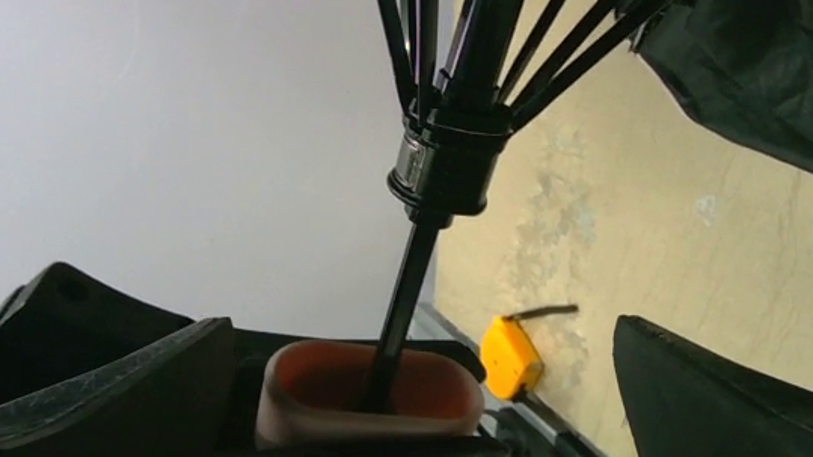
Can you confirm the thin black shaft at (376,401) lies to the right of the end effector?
No.
